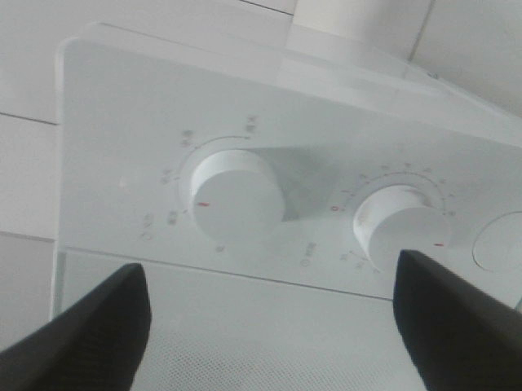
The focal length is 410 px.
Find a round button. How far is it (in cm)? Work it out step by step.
Location: (236, 203)
Opposite edges: (232, 149), (239, 240)
Apparent size = √((239 − 232)² + (240 − 149)²) = 91 px
Real size ≈ 3.7 cm
Depth = focal length × real size / apparent size = 410 × 3.7 / 91 = 16.7 cm
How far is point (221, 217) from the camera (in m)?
0.159
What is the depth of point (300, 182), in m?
0.172
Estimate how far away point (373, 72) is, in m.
0.257
